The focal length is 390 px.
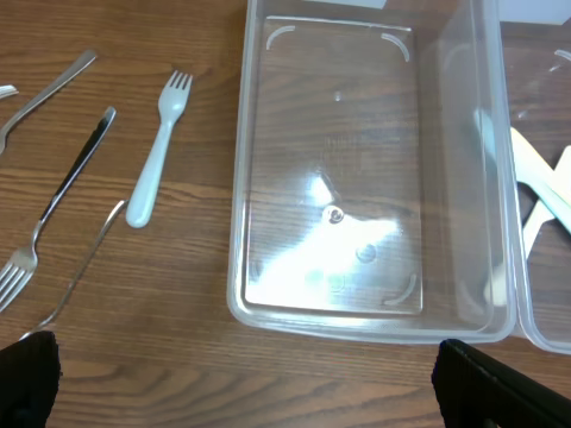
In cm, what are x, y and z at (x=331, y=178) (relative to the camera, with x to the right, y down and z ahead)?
(4.2, -3.3, 36.9)

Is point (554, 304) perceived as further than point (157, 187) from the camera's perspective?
Yes

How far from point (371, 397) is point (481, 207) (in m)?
0.176

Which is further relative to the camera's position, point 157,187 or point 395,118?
point 395,118

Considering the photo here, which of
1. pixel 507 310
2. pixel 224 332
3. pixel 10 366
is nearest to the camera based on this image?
pixel 10 366

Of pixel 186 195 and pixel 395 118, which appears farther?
pixel 395 118

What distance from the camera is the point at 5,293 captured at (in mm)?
306

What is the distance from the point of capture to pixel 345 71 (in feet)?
1.304

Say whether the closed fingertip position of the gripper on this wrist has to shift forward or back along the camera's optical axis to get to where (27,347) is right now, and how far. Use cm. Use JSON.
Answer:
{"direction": "back", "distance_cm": 1.7}

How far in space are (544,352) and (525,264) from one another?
0.143 m

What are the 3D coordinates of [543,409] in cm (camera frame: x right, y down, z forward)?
(4.2, 3.2, 6.6)

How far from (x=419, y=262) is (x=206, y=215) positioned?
7.75 inches

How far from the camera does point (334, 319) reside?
25.4 centimetres

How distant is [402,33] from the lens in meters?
0.416

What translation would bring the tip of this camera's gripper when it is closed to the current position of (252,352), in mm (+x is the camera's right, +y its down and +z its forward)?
(-18, 83, 229)

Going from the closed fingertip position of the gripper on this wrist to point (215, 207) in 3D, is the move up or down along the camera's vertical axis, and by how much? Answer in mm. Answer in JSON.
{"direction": "up", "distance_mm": 40}

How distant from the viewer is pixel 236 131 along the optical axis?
36.9 centimetres

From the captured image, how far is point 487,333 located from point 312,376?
0.461 feet

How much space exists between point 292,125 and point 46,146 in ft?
0.761

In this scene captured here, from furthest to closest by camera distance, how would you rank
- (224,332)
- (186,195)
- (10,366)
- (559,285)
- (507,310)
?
(559,285), (186,195), (224,332), (507,310), (10,366)

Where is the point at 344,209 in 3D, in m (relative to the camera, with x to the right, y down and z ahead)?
(0.053, -0.004, 0.364)

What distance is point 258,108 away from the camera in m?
0.377

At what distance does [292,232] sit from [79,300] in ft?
0.636

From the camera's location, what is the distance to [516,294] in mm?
260

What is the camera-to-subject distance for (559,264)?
37.7 cm

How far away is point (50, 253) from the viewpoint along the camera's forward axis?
319 mm

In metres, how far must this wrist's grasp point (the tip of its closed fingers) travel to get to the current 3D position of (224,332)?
0.243
